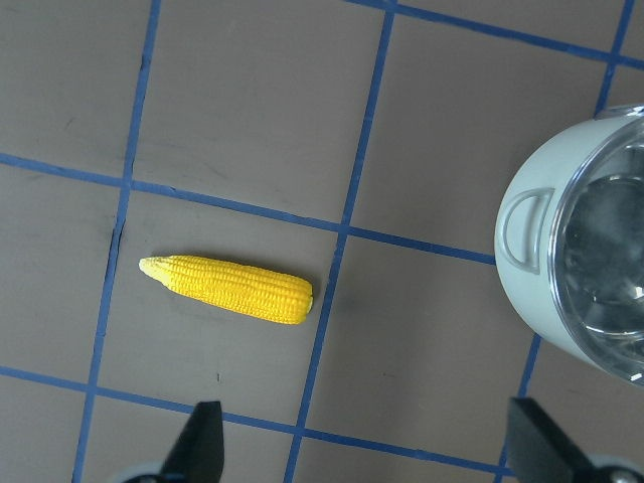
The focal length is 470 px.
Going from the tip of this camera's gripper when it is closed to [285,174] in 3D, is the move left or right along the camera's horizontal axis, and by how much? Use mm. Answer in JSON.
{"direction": "left", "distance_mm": 56}

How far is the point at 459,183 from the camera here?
19.92 inches

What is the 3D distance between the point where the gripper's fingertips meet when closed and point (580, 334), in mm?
306

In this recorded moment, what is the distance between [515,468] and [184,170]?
1.454 feet

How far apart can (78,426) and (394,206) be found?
437mm

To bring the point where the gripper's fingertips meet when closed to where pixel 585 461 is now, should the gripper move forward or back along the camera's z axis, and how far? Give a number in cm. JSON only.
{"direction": "back", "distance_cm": 4.9}

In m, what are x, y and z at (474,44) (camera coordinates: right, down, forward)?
(0.156, -0.207, 0.491)

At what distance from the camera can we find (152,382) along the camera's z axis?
527mm

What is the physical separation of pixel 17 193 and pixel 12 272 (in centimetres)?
8.7

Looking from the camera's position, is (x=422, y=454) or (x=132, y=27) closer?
(x=132, y=27)

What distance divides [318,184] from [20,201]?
0.324 m

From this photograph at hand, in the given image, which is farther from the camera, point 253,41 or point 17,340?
point 17,340

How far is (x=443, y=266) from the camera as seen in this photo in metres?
0.515

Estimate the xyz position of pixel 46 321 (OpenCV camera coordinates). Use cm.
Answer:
(-31.2, 9.0, 51.8)

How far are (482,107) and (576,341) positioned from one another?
0.256 meters

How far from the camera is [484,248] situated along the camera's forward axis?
0.513 m

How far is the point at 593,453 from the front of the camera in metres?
0.539

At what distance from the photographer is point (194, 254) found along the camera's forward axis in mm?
513

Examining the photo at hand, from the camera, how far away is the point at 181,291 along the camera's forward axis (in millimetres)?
480

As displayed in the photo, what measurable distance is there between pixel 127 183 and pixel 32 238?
4.80 inches

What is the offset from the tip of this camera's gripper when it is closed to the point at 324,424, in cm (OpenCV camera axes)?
(-1.4, 15.2, 37.3)

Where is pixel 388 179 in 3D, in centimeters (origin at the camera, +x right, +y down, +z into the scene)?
(6.8, -6.6, 50.5)

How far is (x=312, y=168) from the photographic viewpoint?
1.651 ft

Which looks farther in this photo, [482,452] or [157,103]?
[482,452]

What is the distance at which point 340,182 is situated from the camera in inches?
19.88
